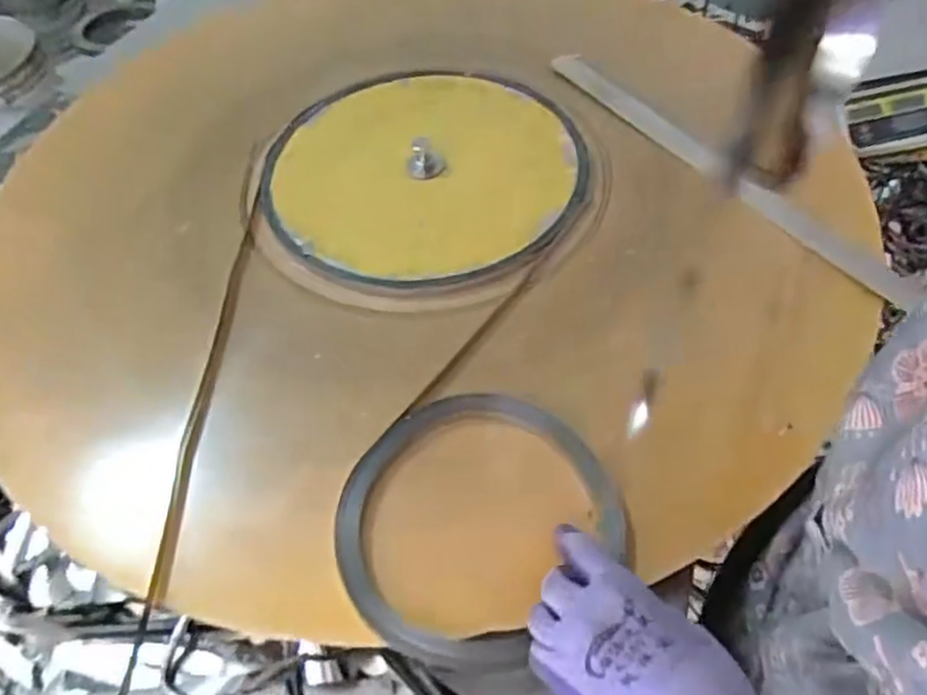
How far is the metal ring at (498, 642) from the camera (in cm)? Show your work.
Opposite edges: (333, 530), (631, 530)
True size ~ 20.0 cm
Size in the image = 631 - 333 = 298 px
Focal length ~ 700 px
Distance from the camera = focal length * true size / size in the image = 700 * 20.0 / 298 = 47.0 cm
